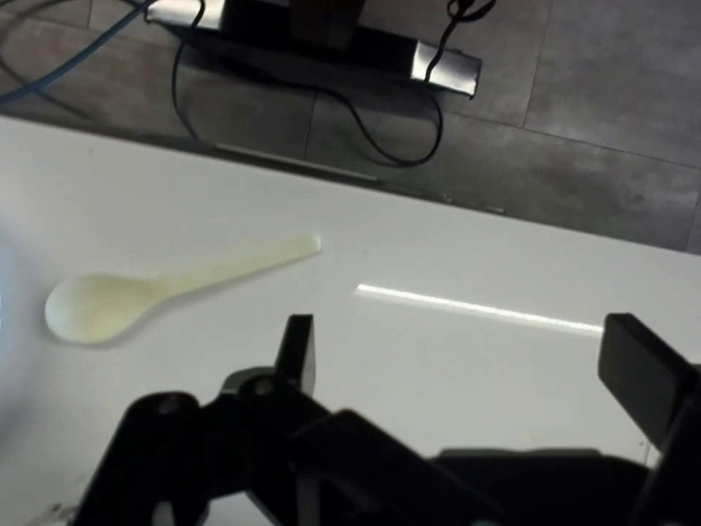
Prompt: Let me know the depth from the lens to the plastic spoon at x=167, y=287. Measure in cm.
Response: 29.9

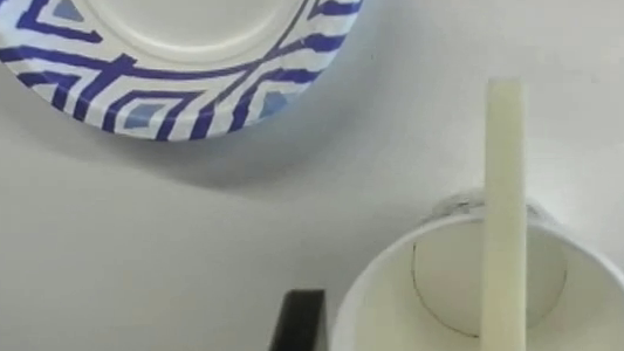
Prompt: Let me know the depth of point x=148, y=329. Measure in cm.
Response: 36.6

